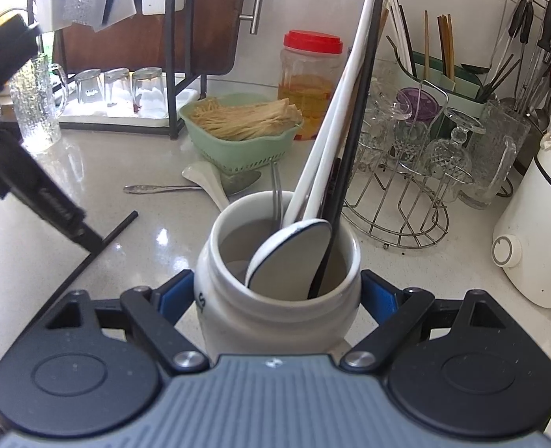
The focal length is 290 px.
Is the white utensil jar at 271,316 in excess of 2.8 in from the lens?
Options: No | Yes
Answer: Yes
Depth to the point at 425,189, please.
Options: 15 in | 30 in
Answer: 15 in
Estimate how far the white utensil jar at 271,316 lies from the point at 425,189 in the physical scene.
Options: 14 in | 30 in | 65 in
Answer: 14 in
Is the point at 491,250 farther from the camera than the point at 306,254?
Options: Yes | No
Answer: Yes
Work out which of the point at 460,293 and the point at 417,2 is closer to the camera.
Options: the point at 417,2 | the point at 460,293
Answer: the point at 460,293
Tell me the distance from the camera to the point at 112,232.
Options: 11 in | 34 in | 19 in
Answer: 11 in
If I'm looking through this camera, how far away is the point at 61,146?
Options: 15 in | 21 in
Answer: 15 in
